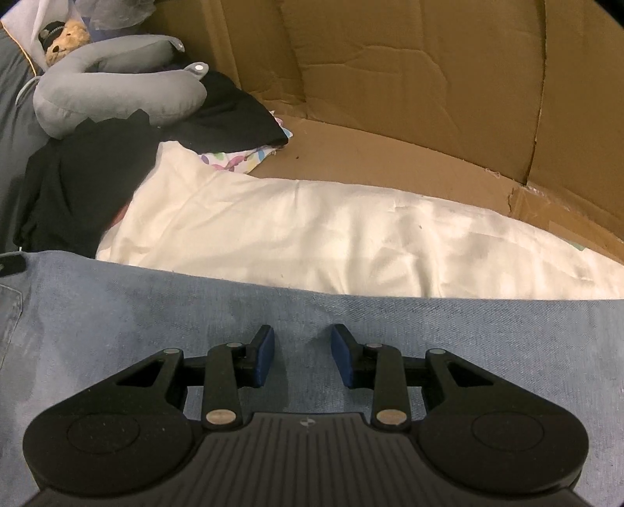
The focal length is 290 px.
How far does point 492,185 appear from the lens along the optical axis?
0.24 metres

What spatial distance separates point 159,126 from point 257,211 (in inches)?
7.03

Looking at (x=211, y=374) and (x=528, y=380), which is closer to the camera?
(x=211, y=374)

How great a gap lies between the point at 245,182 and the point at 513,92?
265mm

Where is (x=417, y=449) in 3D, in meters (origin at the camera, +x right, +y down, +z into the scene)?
(0.022, 0.038, 0.049)

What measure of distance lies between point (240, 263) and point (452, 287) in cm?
13.7

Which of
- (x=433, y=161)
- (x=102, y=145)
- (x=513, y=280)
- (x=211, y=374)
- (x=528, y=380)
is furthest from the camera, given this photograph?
(x=433, y=161)

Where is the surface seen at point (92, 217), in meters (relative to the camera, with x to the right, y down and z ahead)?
(-0.202, -0.043, 0.208)

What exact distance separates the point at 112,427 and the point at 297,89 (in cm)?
41.8

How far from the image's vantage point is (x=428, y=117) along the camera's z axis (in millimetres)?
262

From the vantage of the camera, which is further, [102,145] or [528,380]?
[102,145]

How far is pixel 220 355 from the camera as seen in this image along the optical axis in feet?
0.28

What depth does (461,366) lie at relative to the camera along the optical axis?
7.7 cm

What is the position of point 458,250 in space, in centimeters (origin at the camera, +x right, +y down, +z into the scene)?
(9.4, -0.9, 17.1)

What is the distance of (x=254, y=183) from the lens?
0.26m

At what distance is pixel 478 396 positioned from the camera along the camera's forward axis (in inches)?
2.41

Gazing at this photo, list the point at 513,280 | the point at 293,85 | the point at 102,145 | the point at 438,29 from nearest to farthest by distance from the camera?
the point at 513,280
the point at 438,29
the point at 102,145
the point at 293,85

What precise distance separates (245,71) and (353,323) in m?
0.42

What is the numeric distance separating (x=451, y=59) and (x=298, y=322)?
0.26 meters

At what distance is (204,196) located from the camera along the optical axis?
248 millimetres

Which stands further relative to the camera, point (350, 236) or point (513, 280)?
point (350, 236)

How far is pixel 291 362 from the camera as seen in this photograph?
5.51 inches

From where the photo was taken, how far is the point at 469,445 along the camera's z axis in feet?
0.15
